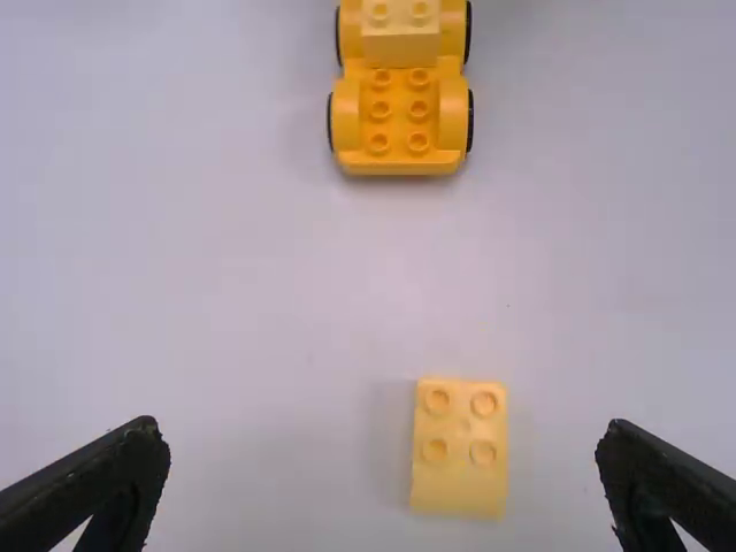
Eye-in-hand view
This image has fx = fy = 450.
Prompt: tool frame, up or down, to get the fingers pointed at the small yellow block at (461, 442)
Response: down

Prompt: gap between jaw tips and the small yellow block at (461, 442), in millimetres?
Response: 69 millimetres

